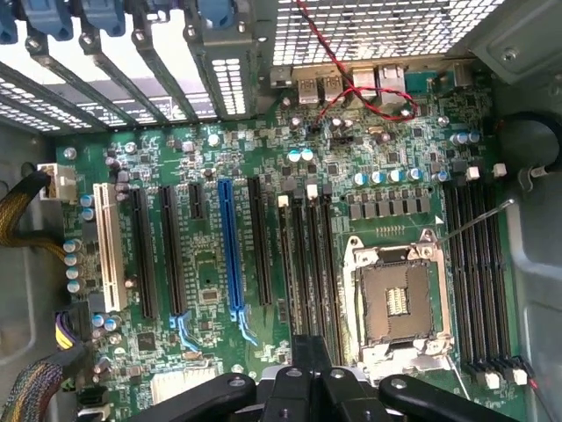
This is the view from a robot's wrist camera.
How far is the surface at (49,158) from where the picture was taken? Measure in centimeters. Around 23.8 centimeters.
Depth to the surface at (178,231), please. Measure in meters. Around 0.244 meters.
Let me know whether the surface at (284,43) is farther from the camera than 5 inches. Yes.
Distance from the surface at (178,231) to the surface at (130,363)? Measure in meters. Around 0.099 meters.
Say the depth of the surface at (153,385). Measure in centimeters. Around 23.8 centimeters.
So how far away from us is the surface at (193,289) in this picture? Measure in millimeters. Around 245 millimeters.
